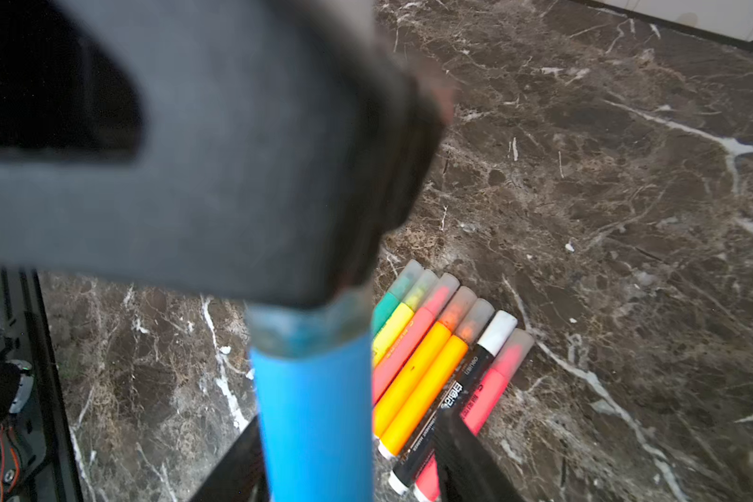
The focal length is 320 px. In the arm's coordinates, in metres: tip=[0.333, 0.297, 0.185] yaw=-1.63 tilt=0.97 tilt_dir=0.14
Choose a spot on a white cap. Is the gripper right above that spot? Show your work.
White cap: at (501, 326)
Where the gripper would land: (415, 426)
Error right in the image ≈ 0.071 m
Error up in the image ≈ 0.063 m
Image right, in the arm's axes = (cos(yaw), sin(yaw)) = (cos(-1.63), sin(-1.63)) = (-0.059, -0.998)
Image up, in the arm's axes = (-sin(yaw), cos(yaw)) = (0.998, -0.059)
Move = error right × image right + error up × image up = 0.071 × (-0.059, -0.998) + 0.063 × (0.998, -0.059) = (0.059, -0.075) m
Target = tip + move = (0.333, 0.297) + (0.059, -0.075) = (0.392, 0.222) m
Distance to move = √(0.059² + (-0.075)²) = 0.095 m
Lined up (within 0.02 m)? 0.095 ≥ 0.02, so no
